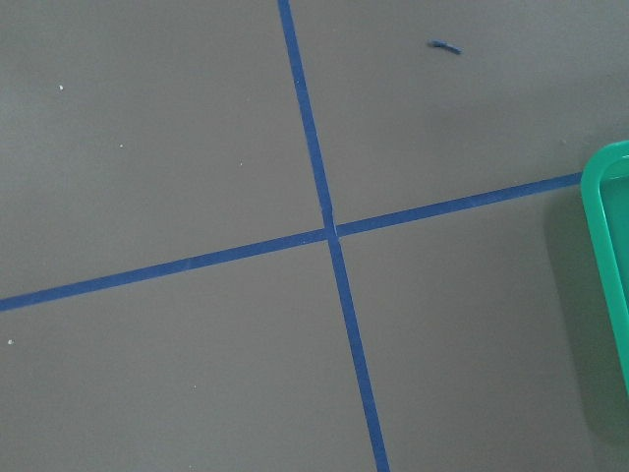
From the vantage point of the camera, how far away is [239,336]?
383 mm

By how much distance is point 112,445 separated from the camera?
14.92 inches

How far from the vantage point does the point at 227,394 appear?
0.38 meters

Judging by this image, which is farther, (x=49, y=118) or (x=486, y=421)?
(x=49, y=118)

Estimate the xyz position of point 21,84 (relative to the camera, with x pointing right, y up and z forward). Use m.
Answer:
(-0.260, 0.137, 0.402)

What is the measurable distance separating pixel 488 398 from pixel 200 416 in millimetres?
239

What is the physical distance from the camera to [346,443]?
375 millimetres

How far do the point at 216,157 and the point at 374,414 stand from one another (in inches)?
9.99

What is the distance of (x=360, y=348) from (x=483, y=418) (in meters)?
0.12

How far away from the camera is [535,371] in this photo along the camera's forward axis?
0.38m

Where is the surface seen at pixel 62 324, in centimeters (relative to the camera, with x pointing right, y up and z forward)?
(-21.4, -7.3, 38.7)

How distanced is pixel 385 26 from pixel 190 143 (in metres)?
0.20

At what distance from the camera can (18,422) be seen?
382 millimetres

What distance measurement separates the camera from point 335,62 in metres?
0.40

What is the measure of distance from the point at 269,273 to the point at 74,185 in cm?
18.7

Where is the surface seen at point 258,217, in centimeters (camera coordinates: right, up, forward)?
(-4.7, 1.7, 38.9)

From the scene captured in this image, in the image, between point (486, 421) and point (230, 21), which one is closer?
point (486, 421)

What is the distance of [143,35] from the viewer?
403 mm

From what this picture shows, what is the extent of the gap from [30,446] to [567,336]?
45.6 cm

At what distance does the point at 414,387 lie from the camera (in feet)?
1.24
